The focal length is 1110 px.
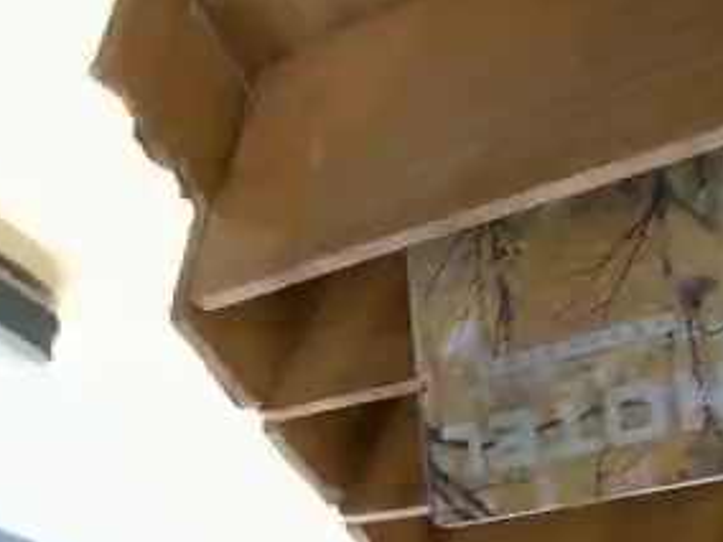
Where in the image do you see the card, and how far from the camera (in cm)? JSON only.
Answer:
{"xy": [591, 337], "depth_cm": 15.0}

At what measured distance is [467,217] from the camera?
0.150m

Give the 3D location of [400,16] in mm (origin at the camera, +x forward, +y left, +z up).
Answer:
(185, -7, 41)

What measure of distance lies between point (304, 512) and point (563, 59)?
34.5 centimetres

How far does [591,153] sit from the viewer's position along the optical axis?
0.140 m

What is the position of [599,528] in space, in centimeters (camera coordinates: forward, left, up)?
(19.0, -4.3, -4.6)

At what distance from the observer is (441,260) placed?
0.166 meters

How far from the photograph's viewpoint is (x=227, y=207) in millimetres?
185

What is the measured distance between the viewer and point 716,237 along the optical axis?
0.471 feet

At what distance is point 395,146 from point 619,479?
59 millimetres

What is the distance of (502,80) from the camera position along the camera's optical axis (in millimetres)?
160

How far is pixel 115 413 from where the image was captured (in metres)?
0.405

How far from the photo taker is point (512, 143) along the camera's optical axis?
15.1cm
